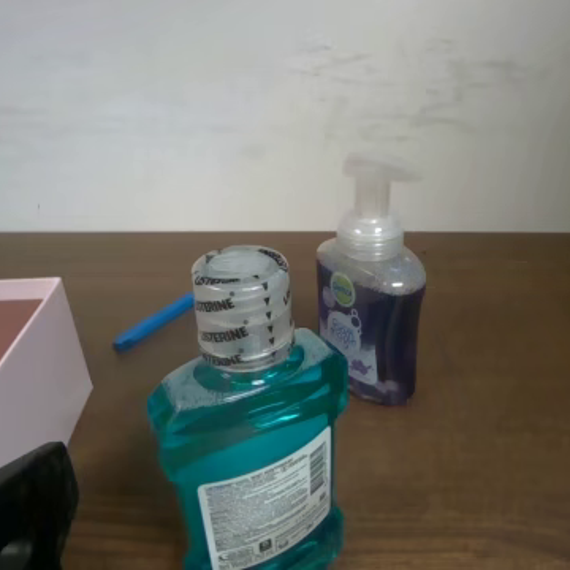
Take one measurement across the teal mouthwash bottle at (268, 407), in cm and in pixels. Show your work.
Physical size ~ 7.3 cm
Edge pixels: (148, 407), (344, 407)
Apparent size = 344 - 148 = 196 px
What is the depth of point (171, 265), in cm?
54.3
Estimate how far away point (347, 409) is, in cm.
35.3
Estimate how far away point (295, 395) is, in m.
0.18
